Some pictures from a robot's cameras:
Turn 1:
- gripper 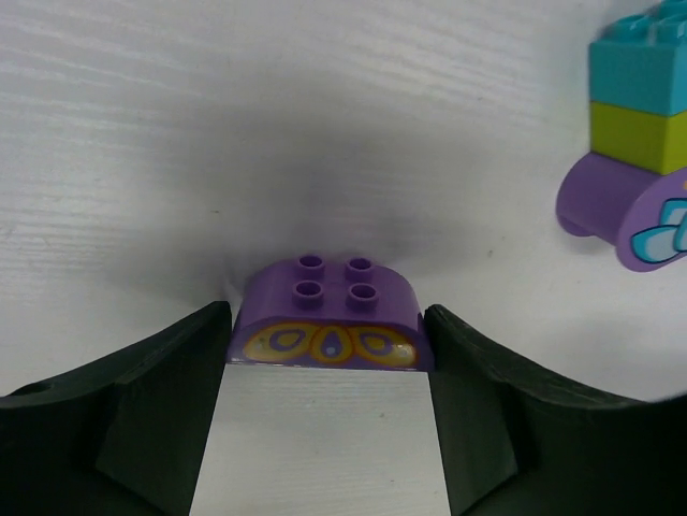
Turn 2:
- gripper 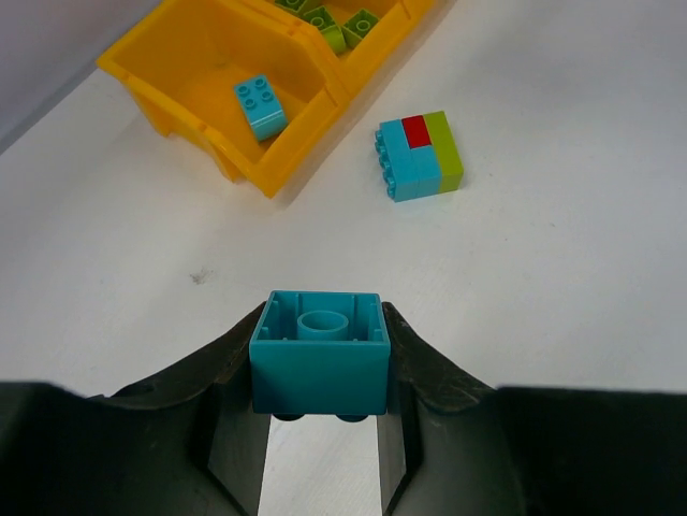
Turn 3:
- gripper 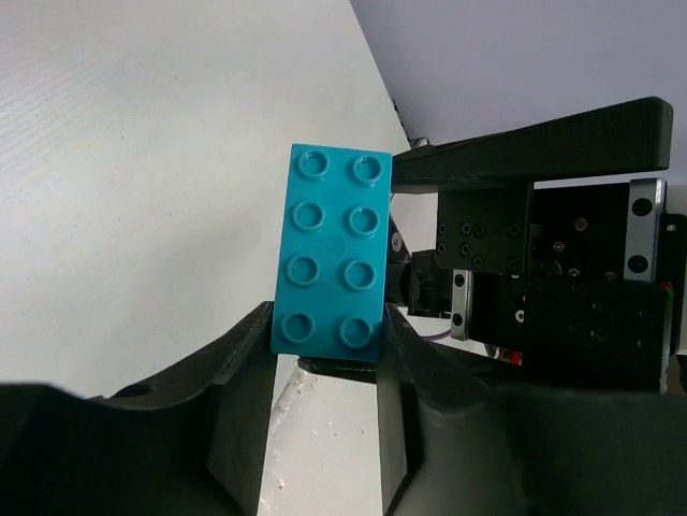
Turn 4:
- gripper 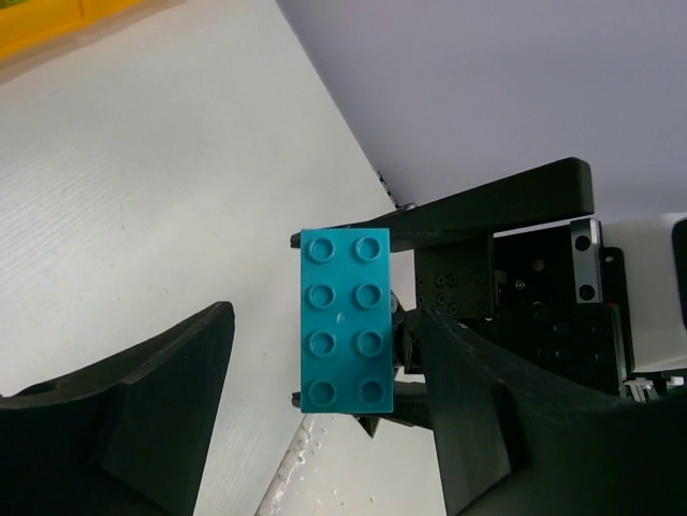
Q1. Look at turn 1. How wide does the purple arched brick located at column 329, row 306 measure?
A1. about 5.5 cm

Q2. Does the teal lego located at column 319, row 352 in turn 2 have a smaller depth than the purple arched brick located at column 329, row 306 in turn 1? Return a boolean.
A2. true

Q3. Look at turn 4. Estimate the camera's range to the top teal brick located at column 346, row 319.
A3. about 15.1 cm

